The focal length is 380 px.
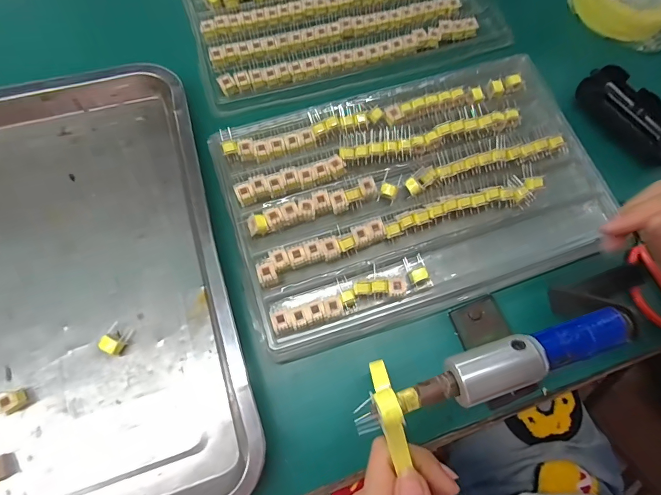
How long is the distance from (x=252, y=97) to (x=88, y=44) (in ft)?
1.549

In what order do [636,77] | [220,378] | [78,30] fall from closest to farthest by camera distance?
[220,378] < [636,77] < [78,30]

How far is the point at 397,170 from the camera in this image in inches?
13.21

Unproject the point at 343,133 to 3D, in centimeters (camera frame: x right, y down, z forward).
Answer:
(1.3, -10.4, 34.6)

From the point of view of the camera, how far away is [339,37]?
1.303 ft

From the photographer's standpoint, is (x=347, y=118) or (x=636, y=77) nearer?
(x=347, y=118)

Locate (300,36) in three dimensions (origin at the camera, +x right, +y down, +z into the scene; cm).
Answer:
(-2.9, -21.4, 38.8)

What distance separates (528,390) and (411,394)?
6.60 inches

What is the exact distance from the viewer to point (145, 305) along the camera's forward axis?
0.317m

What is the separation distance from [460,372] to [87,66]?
776mm

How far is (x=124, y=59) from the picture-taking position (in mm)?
704

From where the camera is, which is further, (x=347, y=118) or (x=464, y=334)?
(x=347, y=118)

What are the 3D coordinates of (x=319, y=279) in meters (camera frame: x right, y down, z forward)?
(-0.008, 0.026, 0.304)

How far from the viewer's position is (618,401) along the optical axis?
1.850 ft

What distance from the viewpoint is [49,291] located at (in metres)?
0.323

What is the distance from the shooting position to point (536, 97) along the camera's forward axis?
0.367m

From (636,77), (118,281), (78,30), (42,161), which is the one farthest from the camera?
(78,30)

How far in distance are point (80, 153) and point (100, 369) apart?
0.198 metres

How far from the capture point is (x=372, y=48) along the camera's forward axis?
0.381 m

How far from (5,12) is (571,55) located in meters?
0.789

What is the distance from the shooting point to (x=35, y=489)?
10.83 inches

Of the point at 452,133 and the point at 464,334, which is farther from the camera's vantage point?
the point at 452,133

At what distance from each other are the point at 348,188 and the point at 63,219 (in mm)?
250
